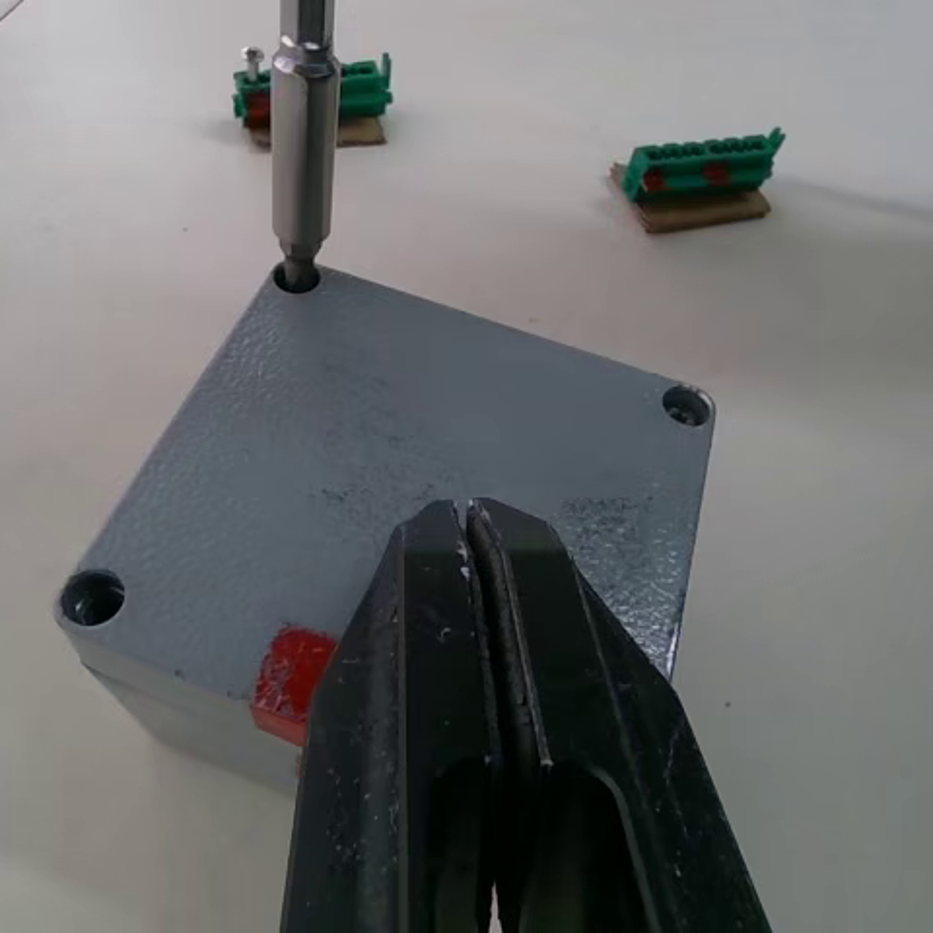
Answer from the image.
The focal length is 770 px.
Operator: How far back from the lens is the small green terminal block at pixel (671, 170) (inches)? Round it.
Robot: Approximately 9 inches.
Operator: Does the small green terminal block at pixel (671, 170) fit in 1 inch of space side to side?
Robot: Yes
